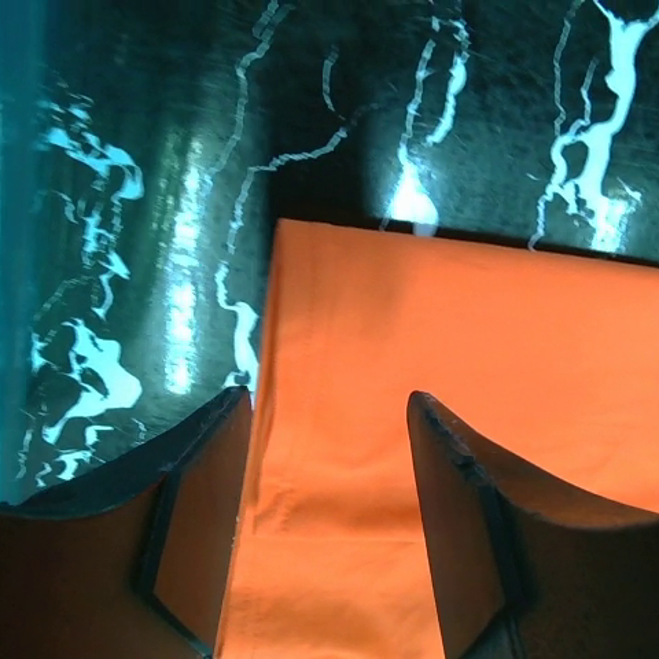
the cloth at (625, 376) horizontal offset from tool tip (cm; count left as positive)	-11.6
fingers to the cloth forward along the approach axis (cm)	4.2
